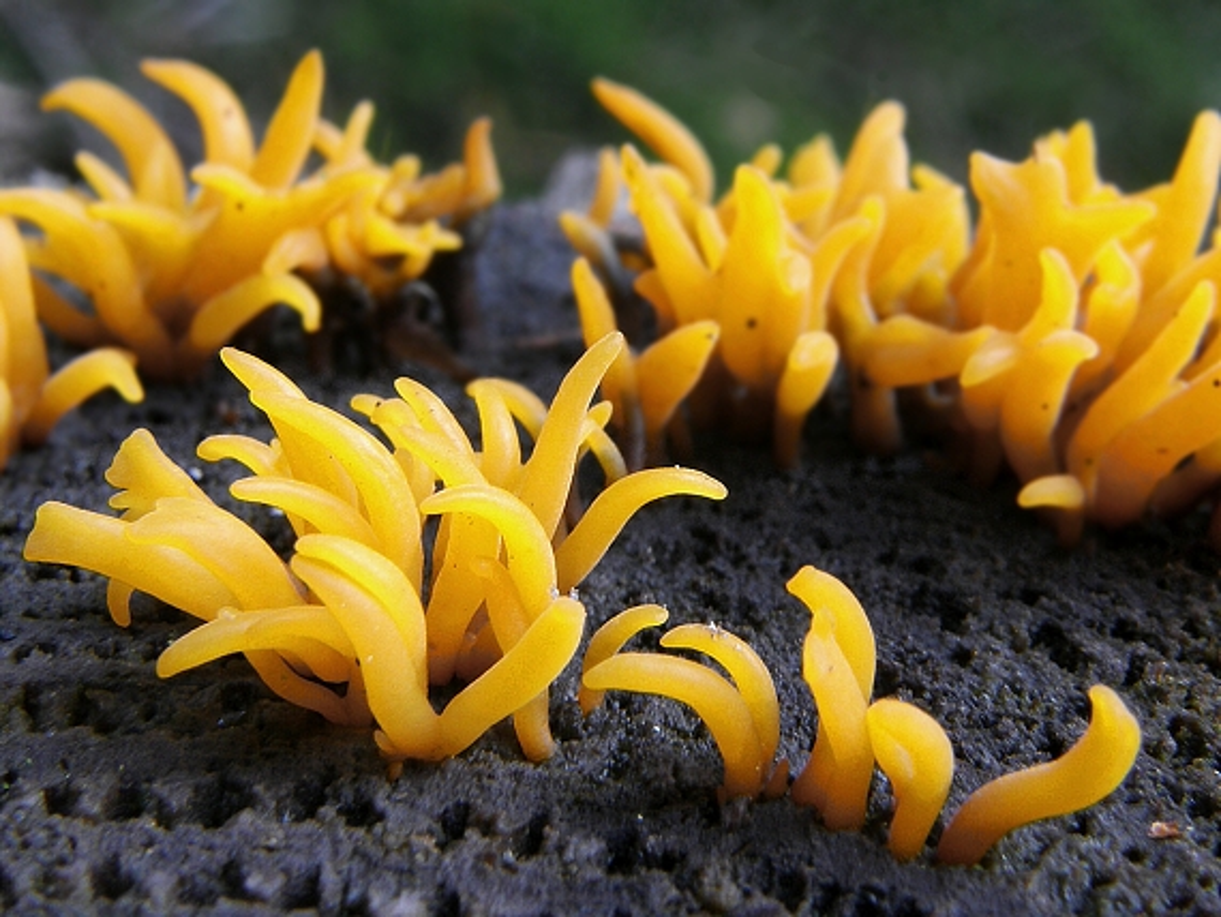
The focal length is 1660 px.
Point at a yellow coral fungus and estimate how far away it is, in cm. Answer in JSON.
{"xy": [380, 553], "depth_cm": 5.0}
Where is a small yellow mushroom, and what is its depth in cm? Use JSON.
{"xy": [836, 699], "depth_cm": 4.8}
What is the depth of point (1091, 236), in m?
0.06
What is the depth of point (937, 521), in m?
0.07
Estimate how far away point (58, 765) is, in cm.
5.2
